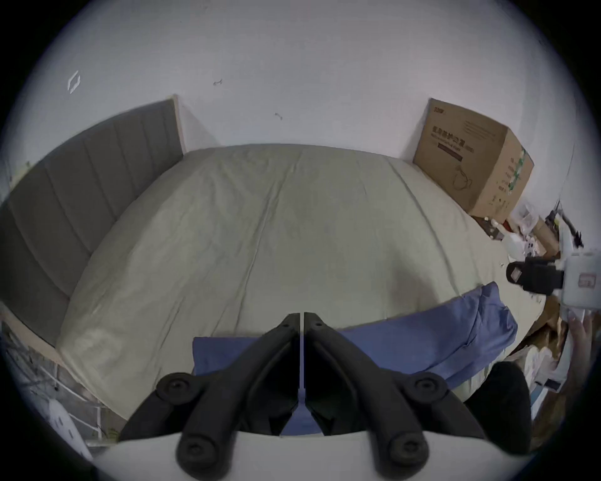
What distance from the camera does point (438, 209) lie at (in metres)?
0.57

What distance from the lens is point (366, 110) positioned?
0.81 metres

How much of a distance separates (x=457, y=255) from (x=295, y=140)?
970 millimetres

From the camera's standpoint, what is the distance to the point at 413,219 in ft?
1.61

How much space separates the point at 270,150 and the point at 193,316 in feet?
2.71

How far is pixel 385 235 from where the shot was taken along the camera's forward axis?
422 millimetres

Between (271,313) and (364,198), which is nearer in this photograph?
(271,313)

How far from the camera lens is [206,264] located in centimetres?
31.8

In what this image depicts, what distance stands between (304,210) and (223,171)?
15.78 inches

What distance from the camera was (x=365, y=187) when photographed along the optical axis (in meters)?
0.60

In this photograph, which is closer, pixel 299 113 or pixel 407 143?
pixel 299 113

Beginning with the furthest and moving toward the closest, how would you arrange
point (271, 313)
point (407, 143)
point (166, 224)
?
point (407, 143) → point (166, 224) → point (271, 313)

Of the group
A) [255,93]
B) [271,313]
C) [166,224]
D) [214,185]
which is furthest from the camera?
[255,93]

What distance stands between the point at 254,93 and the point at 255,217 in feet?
2.60

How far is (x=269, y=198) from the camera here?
1.625 feet

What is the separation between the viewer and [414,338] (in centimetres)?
23.1

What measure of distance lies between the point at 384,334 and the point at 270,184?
20.14 inches

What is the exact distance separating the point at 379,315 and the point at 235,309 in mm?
242

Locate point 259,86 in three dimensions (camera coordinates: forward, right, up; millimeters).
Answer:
(692, -216, 816)

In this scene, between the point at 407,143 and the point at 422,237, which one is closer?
the point at 422,237

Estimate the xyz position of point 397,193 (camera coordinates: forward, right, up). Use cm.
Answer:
(60.1, 36.6, 18.1)

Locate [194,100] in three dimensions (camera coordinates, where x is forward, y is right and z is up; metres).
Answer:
(0.672, -0.601, 0.794)

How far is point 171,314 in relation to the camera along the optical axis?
236 mm
